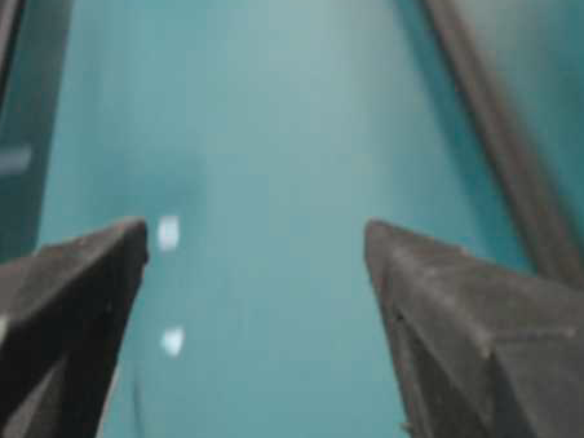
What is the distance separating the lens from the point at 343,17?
60.6 centimetres

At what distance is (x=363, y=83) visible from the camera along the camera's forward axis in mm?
555

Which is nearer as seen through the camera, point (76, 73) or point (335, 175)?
point (335, 175)

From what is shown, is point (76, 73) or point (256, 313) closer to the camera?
point (256, 313)

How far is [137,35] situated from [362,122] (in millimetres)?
173

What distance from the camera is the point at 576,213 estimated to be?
0.48 meters

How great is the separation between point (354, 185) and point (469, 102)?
8.3cm

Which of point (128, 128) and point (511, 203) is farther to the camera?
point (128, 128)

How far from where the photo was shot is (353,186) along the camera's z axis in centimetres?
48.8

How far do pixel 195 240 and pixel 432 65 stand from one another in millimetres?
222

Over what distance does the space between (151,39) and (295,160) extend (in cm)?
15.4

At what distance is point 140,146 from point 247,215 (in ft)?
0.28

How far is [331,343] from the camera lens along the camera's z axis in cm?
41.1

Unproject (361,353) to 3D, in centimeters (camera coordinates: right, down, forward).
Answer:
(3.3, 6.5, 40.8)

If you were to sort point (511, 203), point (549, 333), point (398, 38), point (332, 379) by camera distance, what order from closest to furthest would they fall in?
1. point (549, 333)
2. point (332, 379)
3. point (511, 203)
4. point (398, 38)

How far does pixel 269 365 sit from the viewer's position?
0.40 m

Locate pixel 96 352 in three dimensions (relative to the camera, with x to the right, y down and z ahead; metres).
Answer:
(-0.030, 0.020, 0.128)

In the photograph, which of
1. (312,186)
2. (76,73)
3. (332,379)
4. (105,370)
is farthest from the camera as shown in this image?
(76,73)

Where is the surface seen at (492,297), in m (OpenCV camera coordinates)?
(0.023, 0.009, 0.097)

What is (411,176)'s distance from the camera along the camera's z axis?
496 mm

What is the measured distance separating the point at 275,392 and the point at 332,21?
310 mm

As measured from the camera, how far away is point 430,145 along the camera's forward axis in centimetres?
51.6

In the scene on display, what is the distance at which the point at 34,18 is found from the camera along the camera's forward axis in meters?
0.58
